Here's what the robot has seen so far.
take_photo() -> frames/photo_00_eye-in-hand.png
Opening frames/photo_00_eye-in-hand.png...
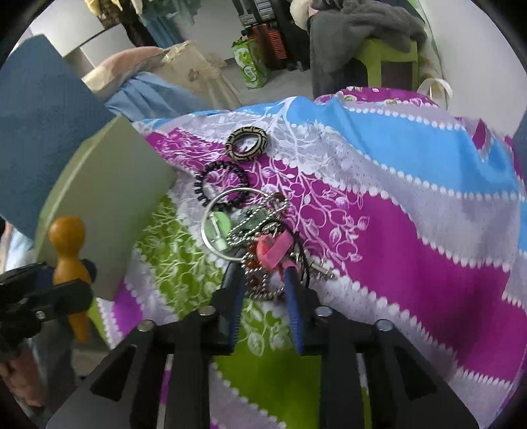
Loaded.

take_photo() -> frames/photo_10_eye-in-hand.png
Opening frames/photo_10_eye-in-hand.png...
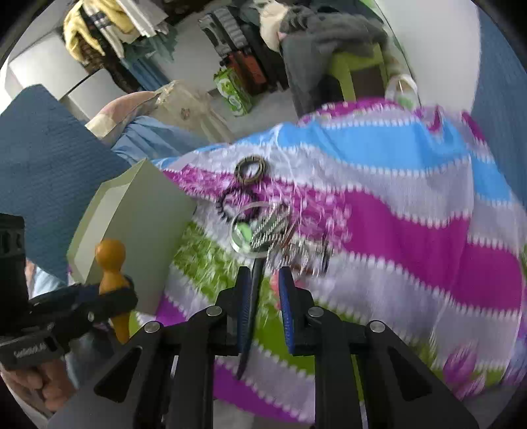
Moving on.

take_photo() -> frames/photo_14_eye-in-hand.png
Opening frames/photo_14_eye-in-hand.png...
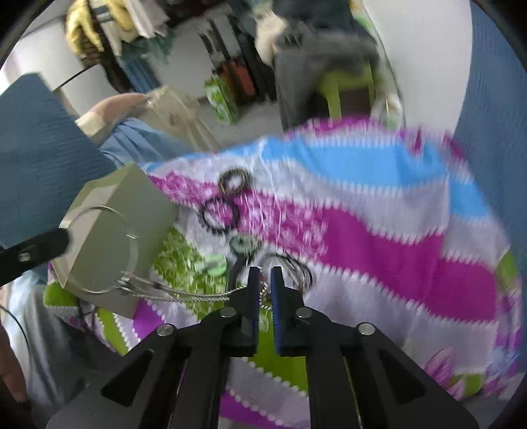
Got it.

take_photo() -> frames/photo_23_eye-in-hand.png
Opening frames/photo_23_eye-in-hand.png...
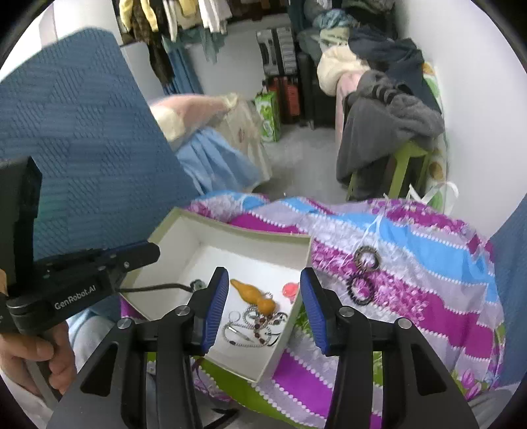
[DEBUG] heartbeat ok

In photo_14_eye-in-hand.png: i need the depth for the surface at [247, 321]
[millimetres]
The depth is 75mm.
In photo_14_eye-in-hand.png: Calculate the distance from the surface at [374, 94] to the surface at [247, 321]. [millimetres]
About 767mm.
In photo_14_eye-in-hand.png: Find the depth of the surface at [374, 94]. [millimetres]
I'd estimate 523mm.
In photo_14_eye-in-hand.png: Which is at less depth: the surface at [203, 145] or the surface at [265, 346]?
Should be the surface at [265, 346].
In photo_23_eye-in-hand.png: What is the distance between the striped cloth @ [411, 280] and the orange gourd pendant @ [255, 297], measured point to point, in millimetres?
I'd say 268mm.
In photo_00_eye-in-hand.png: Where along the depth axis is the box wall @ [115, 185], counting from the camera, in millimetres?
Around 161mm.
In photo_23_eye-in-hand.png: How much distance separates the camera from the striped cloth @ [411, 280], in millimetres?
Its depth is about 264mm.
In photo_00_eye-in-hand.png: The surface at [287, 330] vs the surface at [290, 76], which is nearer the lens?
Closer: the surface at [287, 330]
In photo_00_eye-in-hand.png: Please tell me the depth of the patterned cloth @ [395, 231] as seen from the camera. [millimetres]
I'd estimate 113mm.
